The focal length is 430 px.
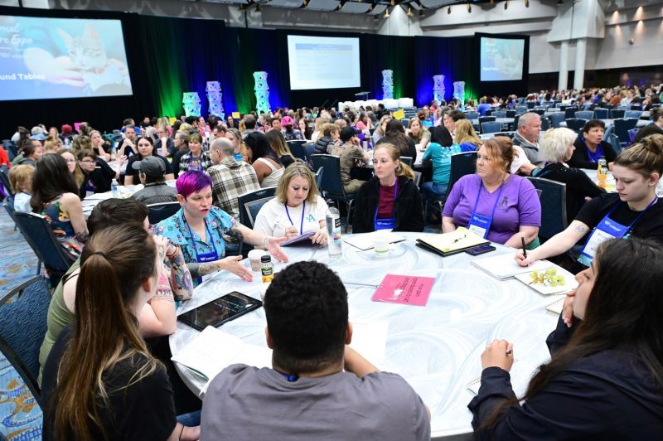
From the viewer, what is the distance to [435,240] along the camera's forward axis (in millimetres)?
2434

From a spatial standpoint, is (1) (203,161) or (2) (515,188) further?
(1) (203,161)

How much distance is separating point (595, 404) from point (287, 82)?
1744cm

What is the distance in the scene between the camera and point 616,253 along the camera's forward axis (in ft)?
3.37

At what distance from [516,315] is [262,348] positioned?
0.98 metres

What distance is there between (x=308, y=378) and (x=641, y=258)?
0.80 m

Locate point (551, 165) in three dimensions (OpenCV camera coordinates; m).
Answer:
(1.73, -0.43, 3.41)

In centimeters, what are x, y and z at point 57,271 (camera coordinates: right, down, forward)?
(-210, 39, 333)

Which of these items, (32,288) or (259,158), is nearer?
(32,288)

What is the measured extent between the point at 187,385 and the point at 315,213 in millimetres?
1667

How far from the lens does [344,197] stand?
17.3 ft

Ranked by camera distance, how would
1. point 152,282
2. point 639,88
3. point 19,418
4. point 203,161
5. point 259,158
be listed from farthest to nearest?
1. point 639,88
2. point 203,161
3. point 259,158
4. point 19,418
5. point 152,282

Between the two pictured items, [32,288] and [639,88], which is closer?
[32,288]

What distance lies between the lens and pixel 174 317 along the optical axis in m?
1.71

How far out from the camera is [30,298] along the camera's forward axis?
1709 millimetres

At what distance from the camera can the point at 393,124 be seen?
237 inches

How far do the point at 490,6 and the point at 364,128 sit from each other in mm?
18375

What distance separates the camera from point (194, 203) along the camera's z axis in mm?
2572

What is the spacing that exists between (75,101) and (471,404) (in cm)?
1374

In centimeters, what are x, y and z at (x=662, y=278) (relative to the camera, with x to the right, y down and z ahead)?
(74, 13, 97)

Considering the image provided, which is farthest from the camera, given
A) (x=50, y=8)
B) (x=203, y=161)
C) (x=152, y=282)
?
(x=50, y=8)

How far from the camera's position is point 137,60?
1298 centimetres

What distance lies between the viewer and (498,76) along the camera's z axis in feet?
78.3
